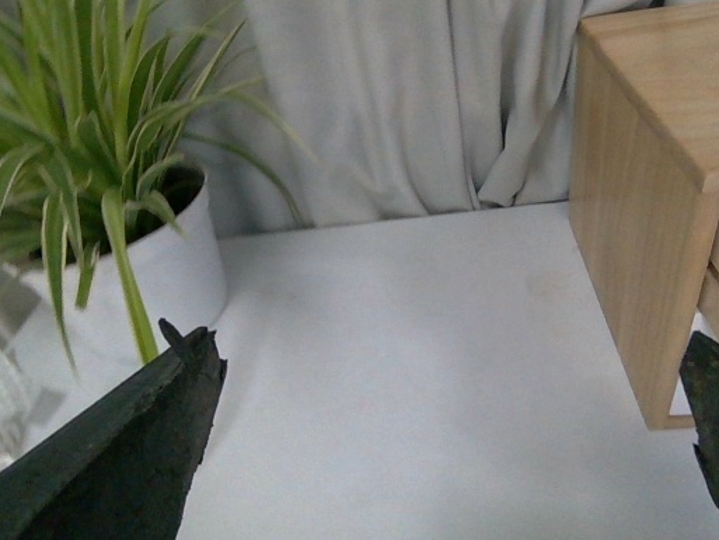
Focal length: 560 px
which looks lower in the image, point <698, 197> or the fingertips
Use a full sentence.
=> The fingertips are lower in the image.
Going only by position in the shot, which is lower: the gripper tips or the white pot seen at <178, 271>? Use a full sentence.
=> The gripper tips are lower in the shot.
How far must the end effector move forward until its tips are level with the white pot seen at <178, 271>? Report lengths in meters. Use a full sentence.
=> The approach depth from the fingertips to the white pot seen at <178, 271> is about 0.325 m.
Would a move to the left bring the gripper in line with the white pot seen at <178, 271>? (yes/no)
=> yes
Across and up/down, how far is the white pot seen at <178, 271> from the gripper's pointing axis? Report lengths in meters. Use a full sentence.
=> To line the gripper up with the white pot seen at <178, 271> in its own frame, it should move 0.190 m to the left and 0.188 m down.
